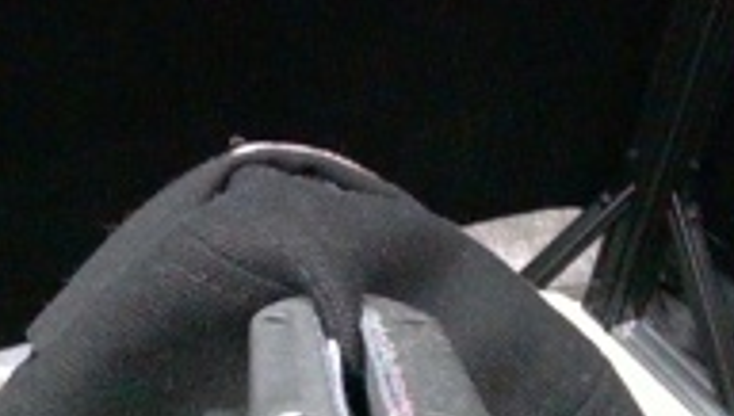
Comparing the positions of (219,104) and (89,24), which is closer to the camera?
(89,24)

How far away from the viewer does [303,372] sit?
0.090 metres

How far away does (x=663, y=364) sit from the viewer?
159.3 centimetres

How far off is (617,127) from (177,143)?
2.522 feet

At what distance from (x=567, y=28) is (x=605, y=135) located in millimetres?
243

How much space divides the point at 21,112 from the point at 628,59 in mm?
943

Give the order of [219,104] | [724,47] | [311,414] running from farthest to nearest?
[724,47] > [219,104] > [311,414]

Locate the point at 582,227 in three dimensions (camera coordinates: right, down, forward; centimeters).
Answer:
(36.5, 3.8, 149.9)

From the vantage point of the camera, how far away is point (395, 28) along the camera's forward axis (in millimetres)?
1210

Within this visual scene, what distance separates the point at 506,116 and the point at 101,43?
65.6 centimetres

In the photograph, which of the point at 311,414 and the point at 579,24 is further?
the point at 579,24

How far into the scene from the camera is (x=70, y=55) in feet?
3.336

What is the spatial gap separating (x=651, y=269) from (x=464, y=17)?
2.017 feet

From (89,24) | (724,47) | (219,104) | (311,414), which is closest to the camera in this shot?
(311,414)

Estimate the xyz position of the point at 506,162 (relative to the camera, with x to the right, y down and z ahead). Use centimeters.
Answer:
(22.5, -7.2, 144.2)

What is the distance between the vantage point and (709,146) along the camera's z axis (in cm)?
147.0

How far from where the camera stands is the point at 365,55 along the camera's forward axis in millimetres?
1210

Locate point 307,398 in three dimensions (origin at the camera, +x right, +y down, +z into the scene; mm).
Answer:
(-6, 20, 84)

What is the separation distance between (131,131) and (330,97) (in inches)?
11.43

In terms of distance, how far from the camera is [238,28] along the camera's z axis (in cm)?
110.3

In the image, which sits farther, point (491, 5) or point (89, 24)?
point (491, 5)

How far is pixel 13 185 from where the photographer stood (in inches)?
42.23

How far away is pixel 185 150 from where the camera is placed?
1.164 metres
